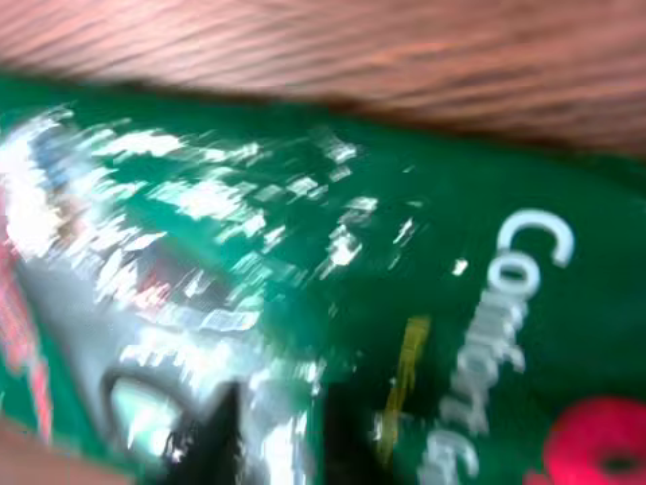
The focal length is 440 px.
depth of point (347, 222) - 8 cm
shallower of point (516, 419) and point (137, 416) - point (516, 419)
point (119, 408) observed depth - 12 cm
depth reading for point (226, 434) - 7 cm
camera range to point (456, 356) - 8 cm
